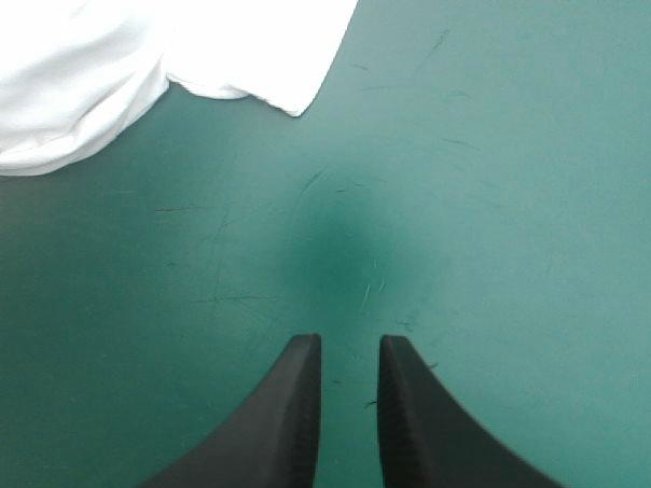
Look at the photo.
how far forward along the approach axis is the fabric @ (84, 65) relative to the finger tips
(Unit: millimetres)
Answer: 125 mm.
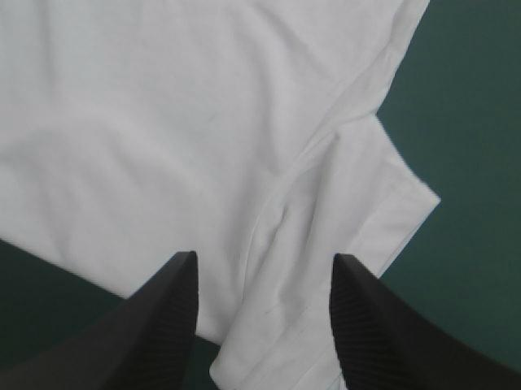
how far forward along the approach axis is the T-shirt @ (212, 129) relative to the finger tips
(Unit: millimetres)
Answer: 141 mm.
